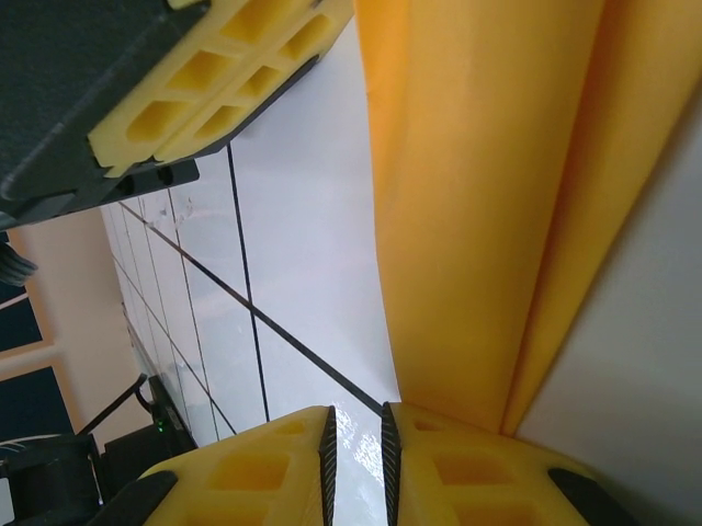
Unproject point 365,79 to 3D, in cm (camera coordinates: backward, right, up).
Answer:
(-7.7, 0.3, 3.4)

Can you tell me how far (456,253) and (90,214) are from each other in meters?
0.652

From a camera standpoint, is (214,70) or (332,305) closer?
(214,70)

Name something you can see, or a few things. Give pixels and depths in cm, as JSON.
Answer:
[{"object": "paper", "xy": [483, 197], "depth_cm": 5.8}]

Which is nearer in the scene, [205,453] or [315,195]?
[205,453]

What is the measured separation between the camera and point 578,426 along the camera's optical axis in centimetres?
6.4

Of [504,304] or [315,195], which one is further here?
[315,195]

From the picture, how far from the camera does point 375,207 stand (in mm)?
78

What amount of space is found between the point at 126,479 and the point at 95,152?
0.415m

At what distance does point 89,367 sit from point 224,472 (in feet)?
2.369

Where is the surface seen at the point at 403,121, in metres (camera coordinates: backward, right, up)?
(-0.066, 0.008, 0.022)

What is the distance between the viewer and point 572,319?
60 mm

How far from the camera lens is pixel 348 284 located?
0.349 feet

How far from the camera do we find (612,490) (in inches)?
2.43

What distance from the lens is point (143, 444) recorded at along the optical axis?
0.409m

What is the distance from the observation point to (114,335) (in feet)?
2.215

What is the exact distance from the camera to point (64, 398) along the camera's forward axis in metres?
0.657
